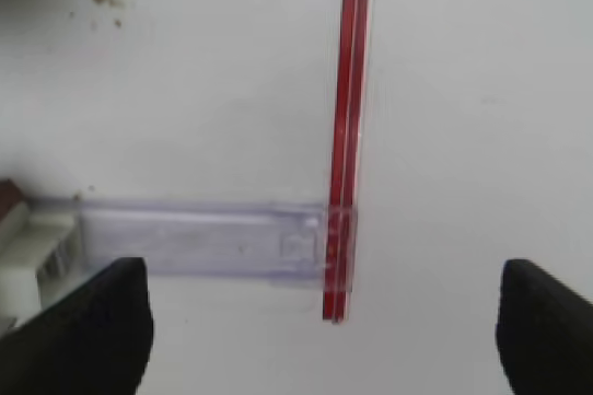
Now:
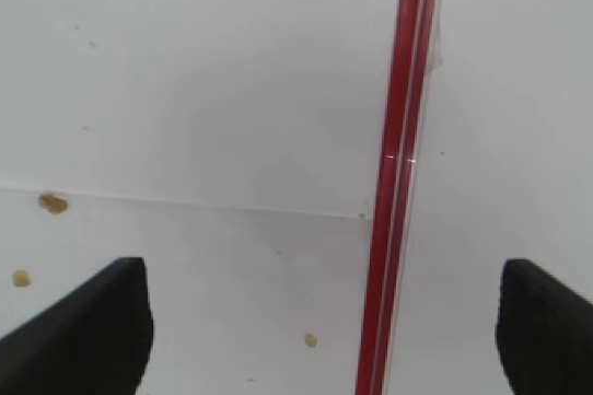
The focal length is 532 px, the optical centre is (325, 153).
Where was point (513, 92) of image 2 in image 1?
out of view
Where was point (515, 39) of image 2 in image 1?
out of view
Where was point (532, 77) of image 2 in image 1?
out of view
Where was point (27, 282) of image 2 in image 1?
out of view
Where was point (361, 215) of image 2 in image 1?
out of view
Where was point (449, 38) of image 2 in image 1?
out of view
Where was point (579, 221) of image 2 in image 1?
out of view
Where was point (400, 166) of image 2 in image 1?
out of view
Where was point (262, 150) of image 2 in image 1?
out of view
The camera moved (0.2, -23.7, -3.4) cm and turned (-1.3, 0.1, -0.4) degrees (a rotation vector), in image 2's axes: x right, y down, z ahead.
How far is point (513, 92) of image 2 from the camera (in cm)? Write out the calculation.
In image 1: out of view, so can't triangulate
Depth by eye ≈ 17.0 cm
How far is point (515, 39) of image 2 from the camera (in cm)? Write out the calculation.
In image 1: out of view, so can't triangulate
Depth by eye ≈ 16.5 cm
